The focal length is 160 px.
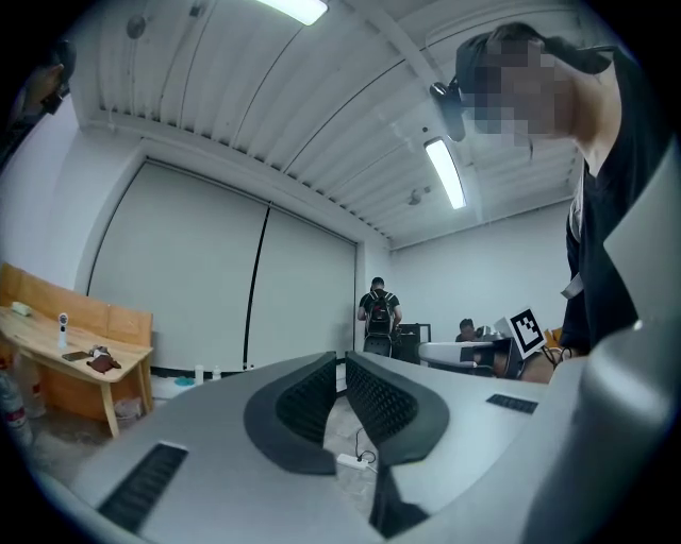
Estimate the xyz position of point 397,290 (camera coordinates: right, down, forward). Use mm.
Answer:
(1224, 313, 3189)

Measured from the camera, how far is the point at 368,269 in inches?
111.23

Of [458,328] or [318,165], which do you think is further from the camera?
[458,328]

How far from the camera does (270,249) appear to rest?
6.234 ft

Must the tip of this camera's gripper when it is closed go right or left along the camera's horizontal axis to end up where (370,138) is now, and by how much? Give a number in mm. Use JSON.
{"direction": "right", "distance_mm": 344}

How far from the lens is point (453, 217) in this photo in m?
2.448

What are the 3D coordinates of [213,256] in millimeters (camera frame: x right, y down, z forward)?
(-1295, -197, 1437)

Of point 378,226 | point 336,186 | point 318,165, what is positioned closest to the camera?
point 318,165

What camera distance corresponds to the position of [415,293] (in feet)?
9.591

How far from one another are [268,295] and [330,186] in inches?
66.27

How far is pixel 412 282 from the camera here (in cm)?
301.7

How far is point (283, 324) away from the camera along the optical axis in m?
1.842

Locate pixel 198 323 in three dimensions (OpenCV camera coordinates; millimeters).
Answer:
(-1338, 464, 1236)

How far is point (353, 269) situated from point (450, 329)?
2009 millimetres

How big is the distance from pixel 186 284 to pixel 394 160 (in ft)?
8.565

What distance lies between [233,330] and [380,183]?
2.539m

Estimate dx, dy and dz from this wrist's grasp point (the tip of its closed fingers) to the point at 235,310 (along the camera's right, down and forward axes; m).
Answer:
(-1.076, 0.318, 1.401)

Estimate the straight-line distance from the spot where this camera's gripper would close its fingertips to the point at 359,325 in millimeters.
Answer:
2648

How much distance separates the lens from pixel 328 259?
99.15 inches

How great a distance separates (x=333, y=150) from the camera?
5.113 feet

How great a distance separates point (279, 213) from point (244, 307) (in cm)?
130.5

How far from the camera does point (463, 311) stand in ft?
7.442

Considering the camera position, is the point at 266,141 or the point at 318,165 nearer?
the point at 266,141

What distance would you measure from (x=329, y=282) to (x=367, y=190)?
147.2 centimetres

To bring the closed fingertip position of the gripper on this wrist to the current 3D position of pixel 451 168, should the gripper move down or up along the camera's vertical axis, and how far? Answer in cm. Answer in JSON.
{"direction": "up", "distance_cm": 110.3}

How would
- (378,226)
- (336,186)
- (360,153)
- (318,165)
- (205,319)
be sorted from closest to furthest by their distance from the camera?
(205,319), (360,153), (318,165), (336,186), (378,226)

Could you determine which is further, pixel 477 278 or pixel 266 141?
pixel 477 278
